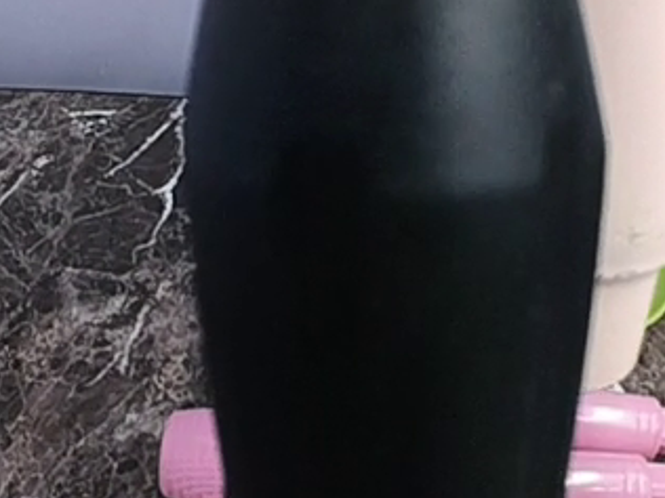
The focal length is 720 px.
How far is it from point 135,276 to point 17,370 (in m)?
0.089

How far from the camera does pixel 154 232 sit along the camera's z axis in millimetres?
429

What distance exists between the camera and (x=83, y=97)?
560 millimetres

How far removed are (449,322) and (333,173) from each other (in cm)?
1.3

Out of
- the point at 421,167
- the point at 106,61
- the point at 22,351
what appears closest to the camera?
the point at 421,167

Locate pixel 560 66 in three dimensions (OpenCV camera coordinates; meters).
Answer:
(0.016, -0.013, 0.047)

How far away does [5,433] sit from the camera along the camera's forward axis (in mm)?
308

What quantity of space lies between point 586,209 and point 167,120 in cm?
51.3

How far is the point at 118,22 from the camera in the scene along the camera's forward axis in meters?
0.606

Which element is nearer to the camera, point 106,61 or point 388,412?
point 388,412

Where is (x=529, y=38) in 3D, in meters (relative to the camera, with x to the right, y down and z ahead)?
(0.013, -0.014, 0.046)

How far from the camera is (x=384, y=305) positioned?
0.049m

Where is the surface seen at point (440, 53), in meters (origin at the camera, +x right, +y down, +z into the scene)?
(0.007, -0.013, 0.045)

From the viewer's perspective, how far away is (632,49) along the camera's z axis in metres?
0.071

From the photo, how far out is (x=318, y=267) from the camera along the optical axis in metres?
0.049

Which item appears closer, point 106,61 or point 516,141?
point 516,141

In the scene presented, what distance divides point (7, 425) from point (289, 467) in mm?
304

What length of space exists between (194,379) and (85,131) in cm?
26.2

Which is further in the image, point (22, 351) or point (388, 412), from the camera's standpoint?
point (22, 351)

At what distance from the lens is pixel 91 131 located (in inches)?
20.32

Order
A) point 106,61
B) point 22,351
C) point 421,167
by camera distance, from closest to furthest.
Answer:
point 421,167
point 22,351
point 106,61

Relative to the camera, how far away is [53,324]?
14.34 inches

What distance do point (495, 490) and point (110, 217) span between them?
414 millimetres
